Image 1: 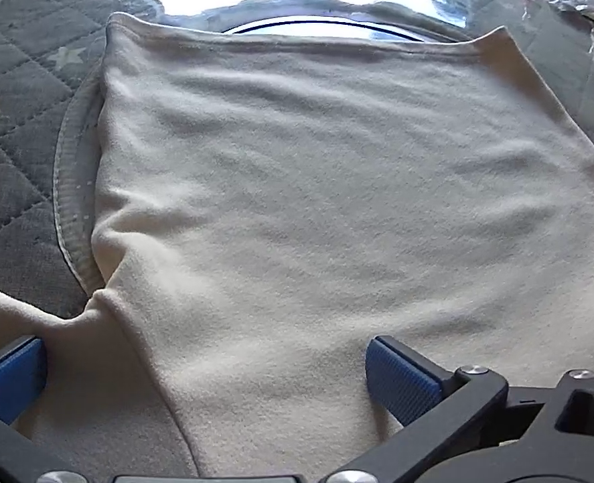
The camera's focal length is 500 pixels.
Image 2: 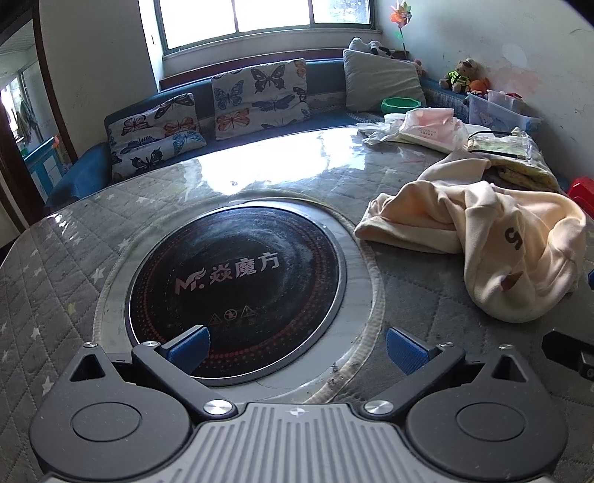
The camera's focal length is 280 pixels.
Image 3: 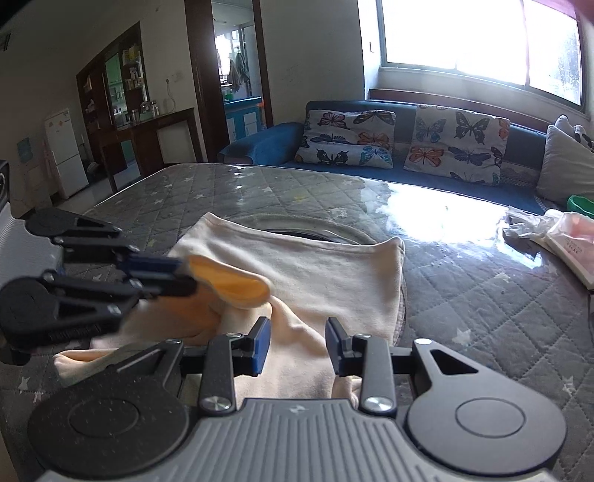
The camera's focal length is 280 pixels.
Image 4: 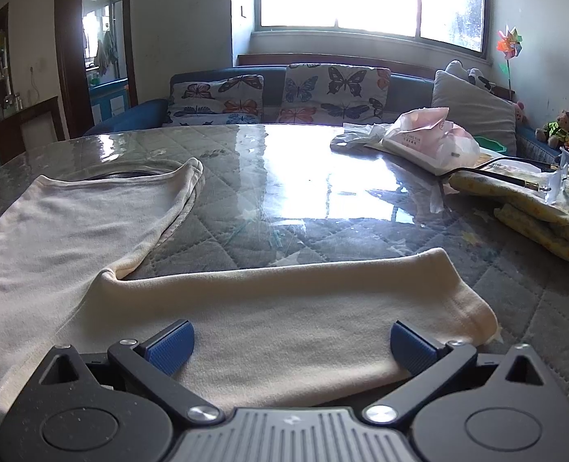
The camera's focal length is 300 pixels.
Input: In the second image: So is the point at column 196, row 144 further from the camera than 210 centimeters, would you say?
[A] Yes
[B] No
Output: B
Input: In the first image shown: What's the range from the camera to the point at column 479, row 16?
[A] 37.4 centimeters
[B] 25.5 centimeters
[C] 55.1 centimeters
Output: A
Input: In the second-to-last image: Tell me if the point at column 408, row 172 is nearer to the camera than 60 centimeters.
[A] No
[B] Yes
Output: A
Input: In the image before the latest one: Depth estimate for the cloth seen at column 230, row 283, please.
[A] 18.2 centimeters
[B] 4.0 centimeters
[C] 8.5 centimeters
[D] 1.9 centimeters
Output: A
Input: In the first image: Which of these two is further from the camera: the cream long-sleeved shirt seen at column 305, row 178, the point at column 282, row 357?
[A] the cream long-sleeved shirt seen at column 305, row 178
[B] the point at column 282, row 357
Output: A
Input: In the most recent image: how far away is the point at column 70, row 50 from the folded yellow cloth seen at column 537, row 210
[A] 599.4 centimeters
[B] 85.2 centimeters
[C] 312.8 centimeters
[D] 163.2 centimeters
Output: C
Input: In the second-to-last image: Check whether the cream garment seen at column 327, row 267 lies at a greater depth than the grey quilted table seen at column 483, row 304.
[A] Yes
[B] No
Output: A
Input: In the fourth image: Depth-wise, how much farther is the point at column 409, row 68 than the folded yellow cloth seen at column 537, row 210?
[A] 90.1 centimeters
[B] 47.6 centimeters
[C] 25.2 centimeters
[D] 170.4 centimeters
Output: D
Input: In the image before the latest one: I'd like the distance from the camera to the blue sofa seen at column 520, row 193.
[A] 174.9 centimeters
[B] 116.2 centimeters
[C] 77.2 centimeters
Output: B
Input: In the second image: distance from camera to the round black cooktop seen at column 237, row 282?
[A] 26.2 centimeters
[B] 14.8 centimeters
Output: A
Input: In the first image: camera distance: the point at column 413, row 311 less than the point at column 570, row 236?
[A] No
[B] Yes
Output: B
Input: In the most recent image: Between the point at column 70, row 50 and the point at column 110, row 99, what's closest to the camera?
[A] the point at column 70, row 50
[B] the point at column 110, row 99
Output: A
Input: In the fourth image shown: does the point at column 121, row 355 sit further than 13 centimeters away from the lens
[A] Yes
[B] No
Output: B
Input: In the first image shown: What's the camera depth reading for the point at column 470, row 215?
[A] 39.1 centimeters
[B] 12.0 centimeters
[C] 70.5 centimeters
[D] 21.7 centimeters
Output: D
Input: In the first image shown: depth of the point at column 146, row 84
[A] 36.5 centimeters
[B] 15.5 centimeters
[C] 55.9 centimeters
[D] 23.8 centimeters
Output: D
